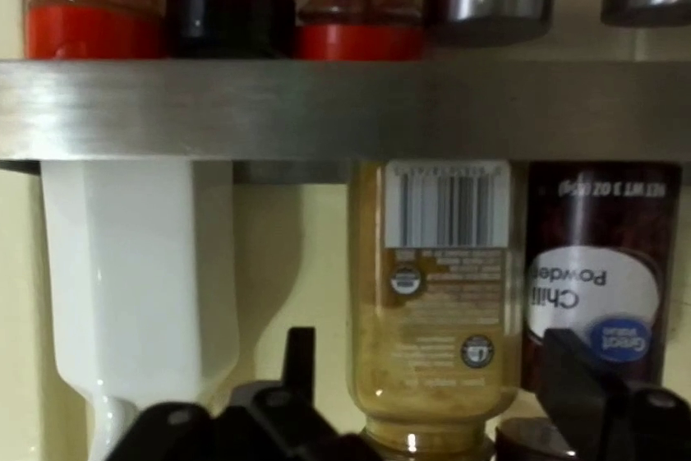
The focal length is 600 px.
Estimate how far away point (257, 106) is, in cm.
15.4
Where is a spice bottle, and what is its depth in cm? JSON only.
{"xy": [435, 313], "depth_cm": 17.0}
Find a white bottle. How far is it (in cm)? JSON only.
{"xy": [138, 262], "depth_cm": 18.1}
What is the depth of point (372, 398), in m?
0.179
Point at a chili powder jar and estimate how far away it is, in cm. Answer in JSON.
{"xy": [596, 255], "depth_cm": 17.0}
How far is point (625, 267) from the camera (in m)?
0.168
